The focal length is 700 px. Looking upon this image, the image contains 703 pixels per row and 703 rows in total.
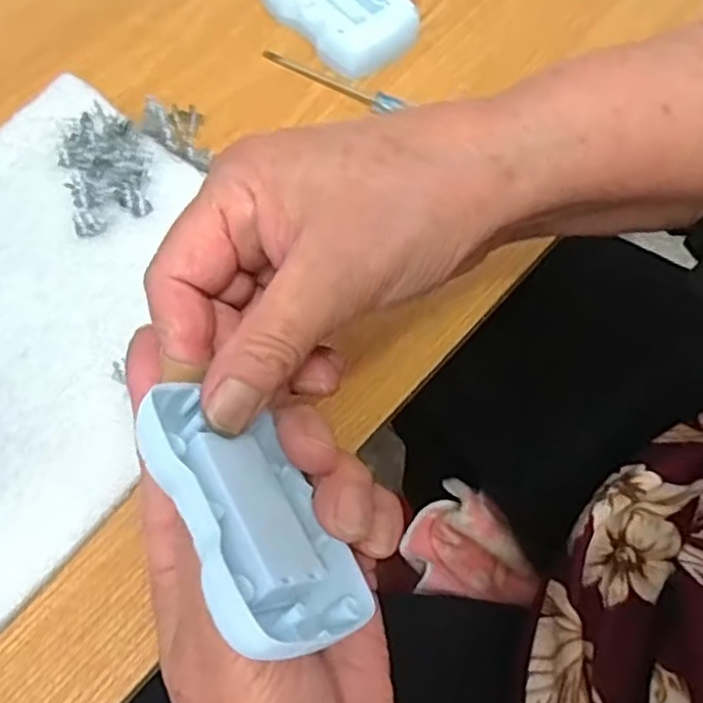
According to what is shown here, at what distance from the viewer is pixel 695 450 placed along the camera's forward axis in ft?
1.203

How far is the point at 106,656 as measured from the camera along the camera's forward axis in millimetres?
251

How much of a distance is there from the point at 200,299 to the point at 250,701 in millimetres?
121

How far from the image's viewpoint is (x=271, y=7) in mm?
416

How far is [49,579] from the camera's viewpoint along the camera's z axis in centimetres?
26.3

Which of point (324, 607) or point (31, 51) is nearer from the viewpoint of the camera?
point (324, 607)

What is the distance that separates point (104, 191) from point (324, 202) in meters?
0.169

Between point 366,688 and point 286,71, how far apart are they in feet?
1.049

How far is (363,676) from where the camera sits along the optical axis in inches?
8.91

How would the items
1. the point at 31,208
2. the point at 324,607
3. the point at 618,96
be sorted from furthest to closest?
the point at 31,208, the point at 618,96, the point at 324,607

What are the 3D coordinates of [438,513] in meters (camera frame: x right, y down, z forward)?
(0.063, 0.121, 0.525)

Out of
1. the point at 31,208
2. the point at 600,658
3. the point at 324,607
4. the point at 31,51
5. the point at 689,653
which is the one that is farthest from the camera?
the point at 31,51

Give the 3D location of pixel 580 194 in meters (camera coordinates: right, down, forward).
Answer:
(0.070, -0.048, 0.241)

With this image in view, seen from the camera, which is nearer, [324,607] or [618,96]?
[324,607]

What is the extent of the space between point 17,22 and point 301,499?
352mm

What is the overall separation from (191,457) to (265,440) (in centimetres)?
3.6

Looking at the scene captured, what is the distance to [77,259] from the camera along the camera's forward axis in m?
0.325

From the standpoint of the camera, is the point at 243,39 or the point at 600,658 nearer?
the point at 600,658

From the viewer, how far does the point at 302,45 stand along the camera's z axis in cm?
41.5

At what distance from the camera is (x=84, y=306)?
31.3 centimetres

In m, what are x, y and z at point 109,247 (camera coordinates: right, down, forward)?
(-0.116, -0.049, 0.330)

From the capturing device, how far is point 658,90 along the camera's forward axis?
241 millimetres

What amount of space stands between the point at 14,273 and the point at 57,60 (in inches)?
5.70
